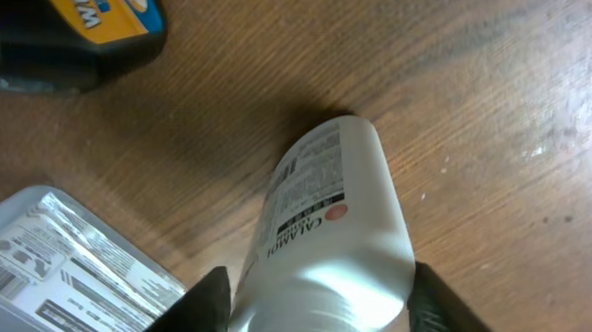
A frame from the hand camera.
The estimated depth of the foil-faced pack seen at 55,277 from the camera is 6.3 inches.
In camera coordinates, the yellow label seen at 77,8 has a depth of 3.8 inches.
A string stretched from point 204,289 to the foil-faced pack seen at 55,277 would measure 4.5 inches.
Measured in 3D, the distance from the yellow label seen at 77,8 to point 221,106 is 3.0 inches.
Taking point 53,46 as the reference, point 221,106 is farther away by 3.0 inches.
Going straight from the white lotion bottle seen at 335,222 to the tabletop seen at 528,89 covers 4.7 inches.
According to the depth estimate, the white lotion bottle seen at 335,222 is 3.7 inches from the camera.
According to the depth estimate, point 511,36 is 5.7 inches from the camera.
